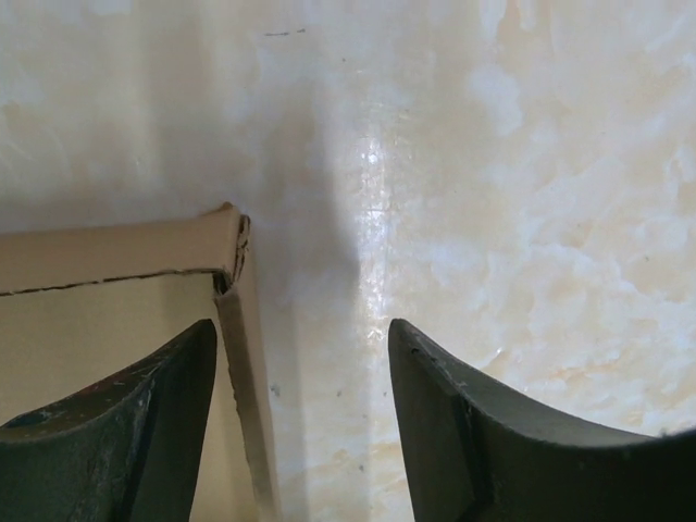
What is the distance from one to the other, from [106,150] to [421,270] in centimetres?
11.7

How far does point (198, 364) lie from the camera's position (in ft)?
0.39

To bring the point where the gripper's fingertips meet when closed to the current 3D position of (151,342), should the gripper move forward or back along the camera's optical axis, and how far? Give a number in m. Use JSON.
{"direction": "forward", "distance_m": 0.020}

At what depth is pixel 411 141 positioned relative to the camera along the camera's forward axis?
0.16m

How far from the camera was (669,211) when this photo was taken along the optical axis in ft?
0.62

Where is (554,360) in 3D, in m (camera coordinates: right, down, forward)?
(0.087, 0.042, 0.205)

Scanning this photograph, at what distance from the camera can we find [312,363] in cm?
18.4

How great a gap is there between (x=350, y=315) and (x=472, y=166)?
7.0 cm

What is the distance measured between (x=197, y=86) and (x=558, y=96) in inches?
4.77

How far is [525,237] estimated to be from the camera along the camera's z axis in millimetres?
182

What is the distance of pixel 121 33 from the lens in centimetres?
13.4

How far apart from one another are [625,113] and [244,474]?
0.20 meters

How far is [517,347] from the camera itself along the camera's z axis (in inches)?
7.84

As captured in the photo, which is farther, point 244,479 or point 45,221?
point 244,479

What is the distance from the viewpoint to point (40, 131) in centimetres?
13.9

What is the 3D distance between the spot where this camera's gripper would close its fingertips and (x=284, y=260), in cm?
3.0

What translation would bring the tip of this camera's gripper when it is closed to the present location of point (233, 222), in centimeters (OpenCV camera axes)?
(-2.3, -3.4, 0.4)

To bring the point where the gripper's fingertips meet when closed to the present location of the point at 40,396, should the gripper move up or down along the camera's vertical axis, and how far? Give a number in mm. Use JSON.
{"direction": "down", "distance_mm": 30}

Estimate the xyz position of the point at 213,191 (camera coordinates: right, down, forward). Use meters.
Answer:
(-0.045, -0.023, 0.155)

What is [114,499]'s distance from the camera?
68 mm

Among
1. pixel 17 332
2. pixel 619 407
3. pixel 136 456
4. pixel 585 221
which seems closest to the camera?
pixel 136 456

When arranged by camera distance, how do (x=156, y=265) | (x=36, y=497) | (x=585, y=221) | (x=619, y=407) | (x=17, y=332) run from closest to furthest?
(x=36, y=497) → (x=156, y=265) → (x=17, y=332) → (x=585, y=221) → (x=619, y=407)

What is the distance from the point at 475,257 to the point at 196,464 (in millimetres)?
121

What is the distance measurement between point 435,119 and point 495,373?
0.11 metres

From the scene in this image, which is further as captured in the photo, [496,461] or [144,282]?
[144,282]

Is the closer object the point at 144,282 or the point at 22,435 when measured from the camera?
the point at 22,435

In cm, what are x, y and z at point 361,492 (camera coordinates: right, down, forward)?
(0.6, 10.4, 21.1)
